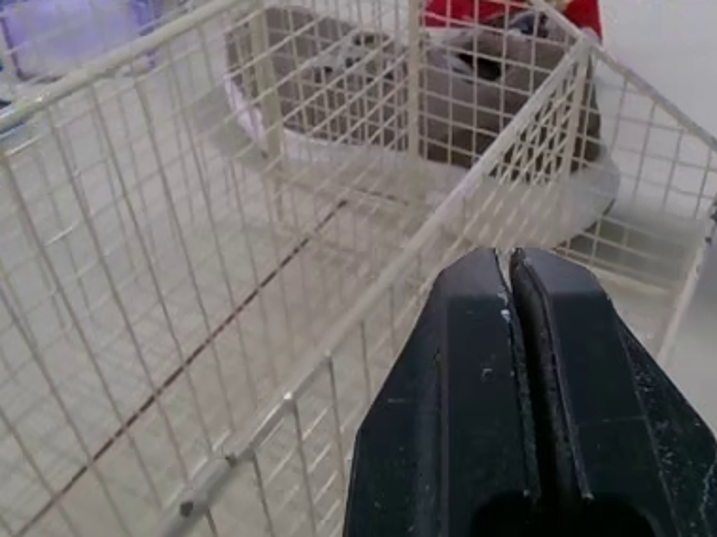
How far does pixel (101, 430) lie from the point of view of this shot? A rough figure will do.
Its depth is about 13 inches.
As seen in the photo, which lies farther from the camera: pixel (596, 356) or pixel (250, 360)?
I think pixel (250, 360).
What's the range from the camera to pixel (472, 341)? A rough figure will do.
The depth is 3 inches.
How far does the camera sit from pixel (97, 384)? A rough figure will do.
Estimated at 14 inches.
Find the distance between pixel (680, 458) and pixel (250, 360). A rough figure will do.
The distance is about 12 inches.
how far between pixel (101, 430) and pixel (596, 356)
A rough figure will do.
Estimated: 12 inches.
